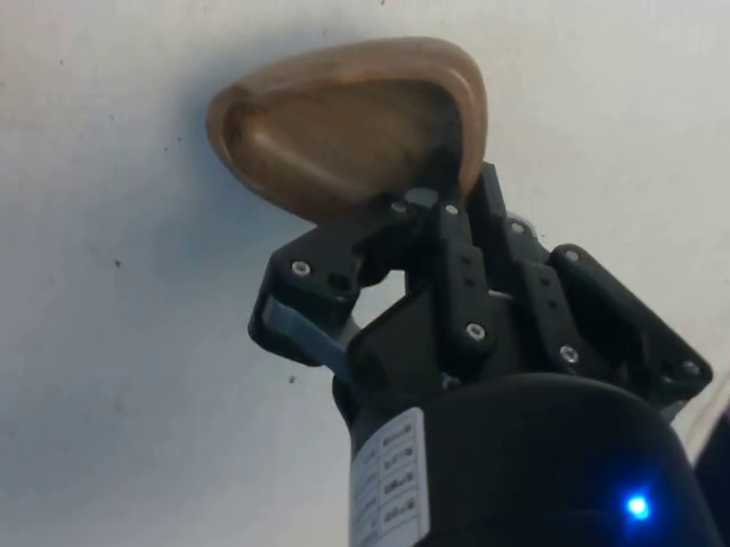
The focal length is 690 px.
please estimate depth for the point at (x=2, y=68)
(Unit: inches)
9.7
how far between the point at (x=2, y=68) and the point at (x=47, y=417)
(Unit: inches)
6.9
What's farther from the viewpoint: the point at (x=70, y=234) or the point at (x=160, y=359)?
point at (x=160, y=359)
